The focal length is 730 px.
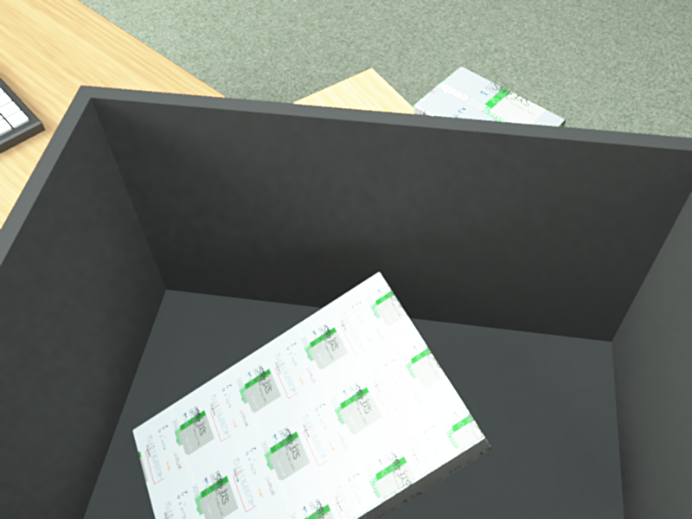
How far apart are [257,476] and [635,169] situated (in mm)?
307

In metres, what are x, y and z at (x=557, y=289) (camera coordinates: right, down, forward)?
(0.159, 0.022, 0.550)

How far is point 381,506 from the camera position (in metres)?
0.44

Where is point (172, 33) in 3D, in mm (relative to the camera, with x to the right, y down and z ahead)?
(-572, -746, 2406)

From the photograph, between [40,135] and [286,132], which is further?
[40,135]

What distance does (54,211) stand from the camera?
434 mm

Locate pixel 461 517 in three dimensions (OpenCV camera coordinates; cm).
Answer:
(8.1, 18.2, 51.5)

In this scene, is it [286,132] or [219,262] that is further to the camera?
[219,262]

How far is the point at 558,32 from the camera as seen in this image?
2360mm

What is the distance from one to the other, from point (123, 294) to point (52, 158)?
14.4cm

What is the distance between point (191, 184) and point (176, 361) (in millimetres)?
159

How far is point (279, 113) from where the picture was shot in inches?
17.72

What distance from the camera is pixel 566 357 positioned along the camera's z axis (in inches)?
23.17

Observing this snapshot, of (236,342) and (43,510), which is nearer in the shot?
(43,510)

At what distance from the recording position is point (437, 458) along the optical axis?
43.9cm

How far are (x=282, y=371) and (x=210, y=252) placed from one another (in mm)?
124

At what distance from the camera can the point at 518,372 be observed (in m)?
0.58

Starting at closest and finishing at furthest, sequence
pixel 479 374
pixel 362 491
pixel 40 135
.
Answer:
pixel 362 491
pixel 479 374
pixel 40 135

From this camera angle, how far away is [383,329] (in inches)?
19.79

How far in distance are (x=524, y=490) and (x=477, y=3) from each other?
7.270 feet

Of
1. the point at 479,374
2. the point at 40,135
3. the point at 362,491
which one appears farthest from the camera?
the point at 40,135

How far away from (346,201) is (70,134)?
183mm

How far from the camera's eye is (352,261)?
1.844 feet
